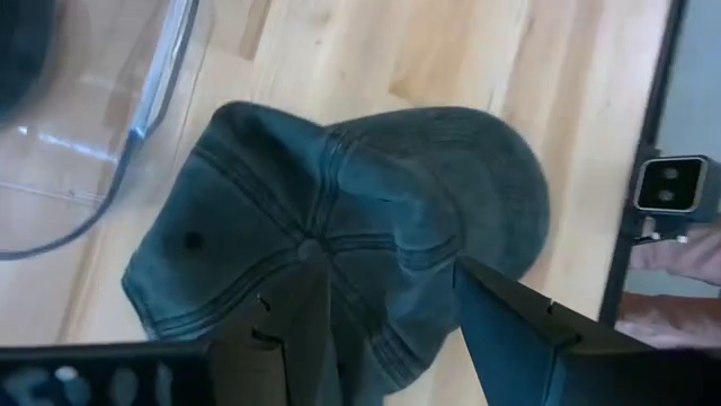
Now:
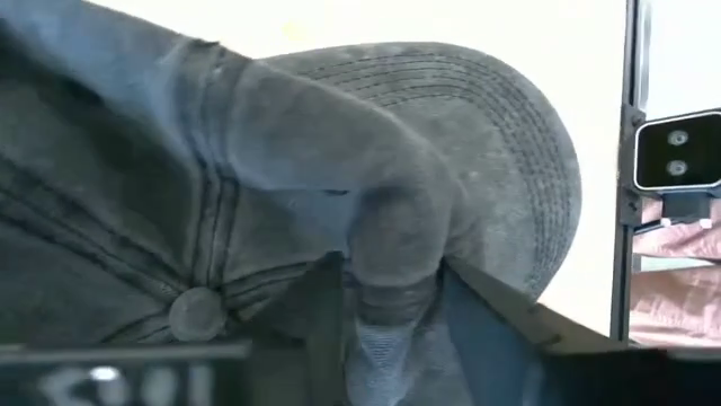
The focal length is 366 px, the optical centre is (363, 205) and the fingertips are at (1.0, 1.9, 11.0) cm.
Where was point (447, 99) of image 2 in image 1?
[457, 150]
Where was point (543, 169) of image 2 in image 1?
[518, 197]
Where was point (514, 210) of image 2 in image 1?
[492, 220]
